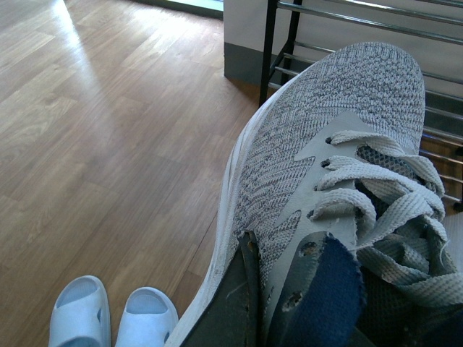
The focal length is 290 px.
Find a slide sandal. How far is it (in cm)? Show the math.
Position in the image: (79, 324)
Edge pixels: (53, 311), (108, 311)
Size in pixels = 108 − 53 = 55 px
Physical size ≈ 8.8 cm
Distance from the camera = focal length × physical size / size in pixels = 290 × 8.8 / 55 = 46.4 cm
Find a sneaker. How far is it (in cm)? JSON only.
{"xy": [330, 184], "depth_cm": 8.4}
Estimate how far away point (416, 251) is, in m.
0.090
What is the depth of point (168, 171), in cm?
71.2
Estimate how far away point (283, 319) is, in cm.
6.3
